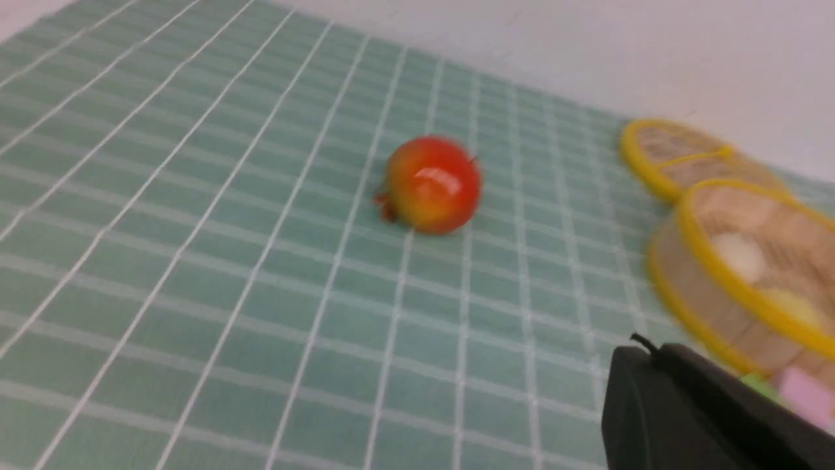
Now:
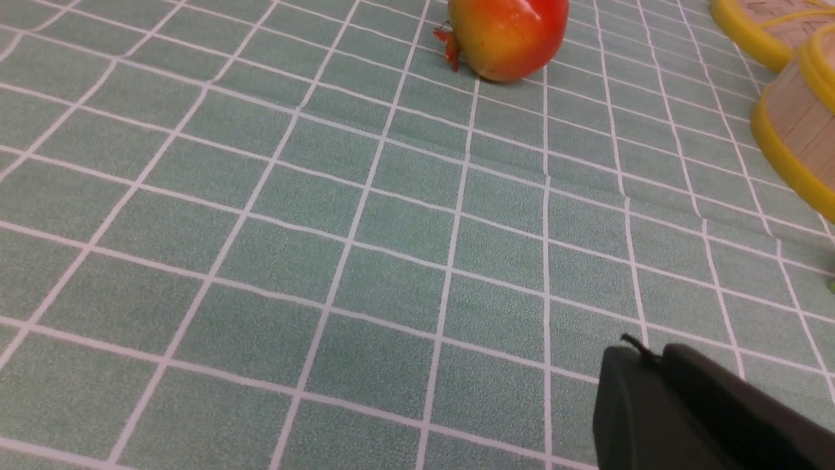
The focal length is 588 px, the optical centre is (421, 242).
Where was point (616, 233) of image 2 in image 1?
[519, 375]
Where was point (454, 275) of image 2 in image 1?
[378, 425]
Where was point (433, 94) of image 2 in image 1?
[370, 249]
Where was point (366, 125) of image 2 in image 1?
[311, 283]
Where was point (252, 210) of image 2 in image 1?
[210, 374]
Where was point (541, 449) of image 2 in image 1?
out of view
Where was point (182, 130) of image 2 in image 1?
[153, 301]
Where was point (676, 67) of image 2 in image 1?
[582, 208]
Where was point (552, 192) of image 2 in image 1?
[467, 339]
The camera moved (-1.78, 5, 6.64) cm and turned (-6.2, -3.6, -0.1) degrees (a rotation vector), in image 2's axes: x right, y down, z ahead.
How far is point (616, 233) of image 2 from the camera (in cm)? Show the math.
Same point in image 1: (519, 375)
Lens distortion: small
With the camera's turn undone = (519, 375) rotated by (6.2, 3.6, 0.1) degrees = (555, 311)
Parallax in y = 311 - 233 = 78 px
Pixels from centre = 311 - 242 = 69 px
Depth = (focal length * move down - pixels from centre * move ahead) / parallax = (588 * 5 - 69 * 6.64) / 78 = (2940 - 458.16) / 78 = 2481.84 / 78 = 31.8 cm
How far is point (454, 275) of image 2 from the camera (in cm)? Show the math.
Same point in image 1: (378, 425)
Lens distortion: small
With the camera's turn undone = (378, 425) rotated by (6.2, 3.6, 0.1) degrees = (415, 357)
Parallax in y = 357 - 275 = 82 px
Pixels from centre = 357 - 242 = 115 px
Depth = (focal length * move down - pixels from centre * move ahead) / parallax = (588 * 5 - 115 * 6.64) / 82 = (2940 - 763.6) / 82 = 2176.4 / 82 = 26.5 cm
